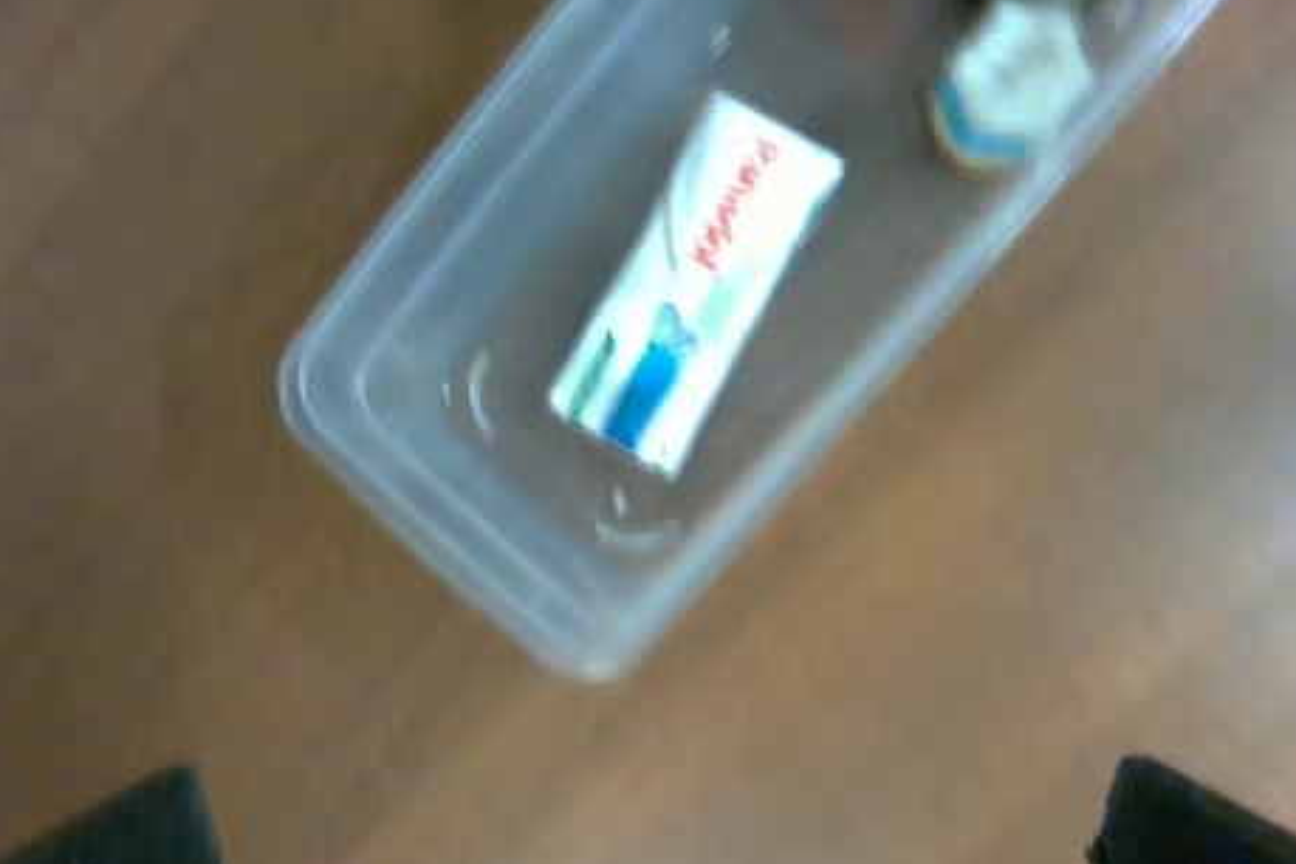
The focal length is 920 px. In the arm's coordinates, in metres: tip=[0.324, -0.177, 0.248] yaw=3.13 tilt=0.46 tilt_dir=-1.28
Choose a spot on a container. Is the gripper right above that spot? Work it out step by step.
Container: pixel (580, 543)
Where the gripper would land: (757, 566)
Error right in the image ≈ -0.068 m
Error up in the image ≈ 0.007 m
Image right, in the arm's axes = (cos(yaw), sin(yaw)) = (cos(3.13), sin(3.13)) = (-1.000, 0.012)
Image up, in the arm's axes = (-sin(yaw), cos(yaw)) = (-0.012, -1.000)
Move = error right * image right + error up * image up = -0.068 * (-1.000, 0.012) + 0.007 * (-0.012, -1.000) = (0.068, -0.008) m
Goal = tip + move = (0.324, -0.177) + (0.068, -0.008) = (0.392, -0.185) m
Distance to move = sqrt(0.068^2 + (-0.008)^2) = 0.068 m
Lined up (within 0.02 m)? 0.068 >= 0.02, so no
